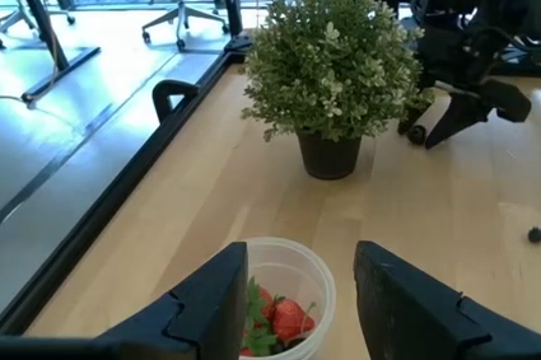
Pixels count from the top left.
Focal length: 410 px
Compute the x-y correction (end-effector frame, no approach) needed to point the gripper at the bushy potted plant @ (331,69). Give it in inches. Answer in a sentence.

Lining up the fingers on the bushy potted plant @ (331,69) means moving them 1.9 inches to the right and 1.2 inches up.

Still short of the bushy potted plant @ (331,69) after the jaws advance 7 inches straight ahead?

Yes.

My fingers vs the small dark berry @ (535,234): how far apart, left to right, in inches? Answer in a sentence.

The lateral move that lines the hand up with the small dark berry @ (535,234) is 10.1 inches to the right.

What forward advance puts the fingertips level with the small dark berry @ (535,234), in inches? Answer in a sentence.

Only counting the approach direction, the small dark berry @ (535,234) is forward of the fingertip plane by 10.7 inches.

I need the approach-axis distance from the fingertips to the small glossy red strawberry @ (294,323). Give it in inches. Answer in a sentence.

The approach-axis offset between the TCP and the small glossy red strawberry @ (294,323) is 7.0 inches.

